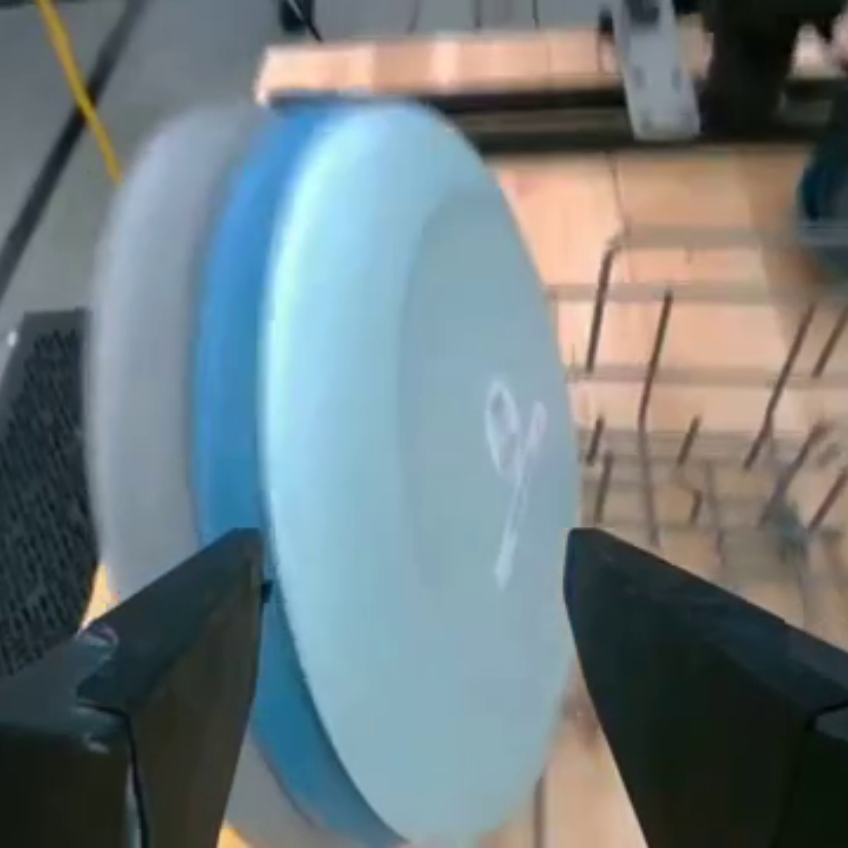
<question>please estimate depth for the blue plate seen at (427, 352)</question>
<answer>8.7in</answer>
